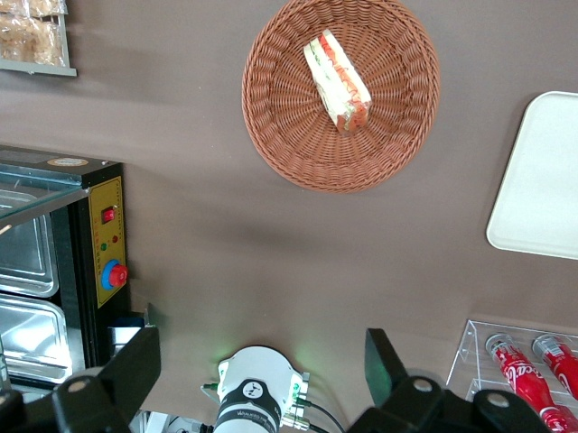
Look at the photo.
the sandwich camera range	47.5 centimetres
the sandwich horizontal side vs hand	right
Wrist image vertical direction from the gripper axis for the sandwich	up
